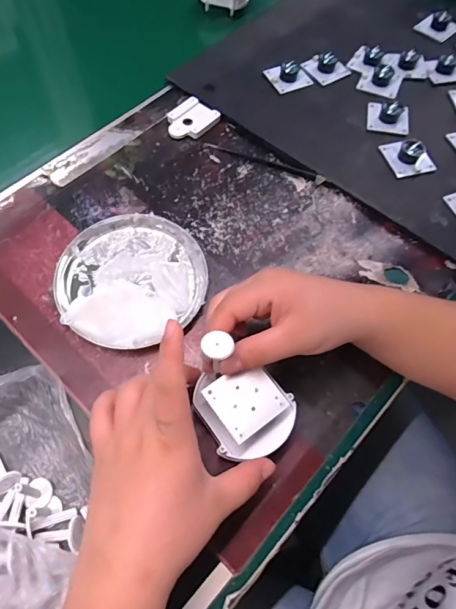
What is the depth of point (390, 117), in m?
0.426
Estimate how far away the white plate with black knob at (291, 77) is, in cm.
46.7
